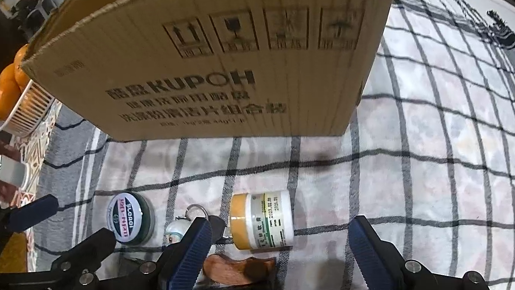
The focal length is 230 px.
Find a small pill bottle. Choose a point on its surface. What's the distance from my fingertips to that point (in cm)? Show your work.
Where the fingertips would meet: at (281, 223), depth ≈ 12.9 cm
Small pill bottle: at (259, 218), depth ≈ 13.9 cm
Forward = object depth − fingertip depth = 13.9 − 12.9 = 1.0 cm
Right of the fingertips ≈ -1.3 cm
Down from the fingertips ≈ 0.0 cm
Straight-line distance = √(forward² + right² + down²) = √(1.0² + (-1.3)² + 0.0²) = 1.6 cm
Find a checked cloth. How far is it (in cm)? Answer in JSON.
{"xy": [450, 158], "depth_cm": 17.6}
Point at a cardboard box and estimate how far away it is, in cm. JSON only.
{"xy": [242, 22], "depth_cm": 7.9}
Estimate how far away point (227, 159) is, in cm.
19.4
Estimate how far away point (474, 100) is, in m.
0.19
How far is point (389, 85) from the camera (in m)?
0.21
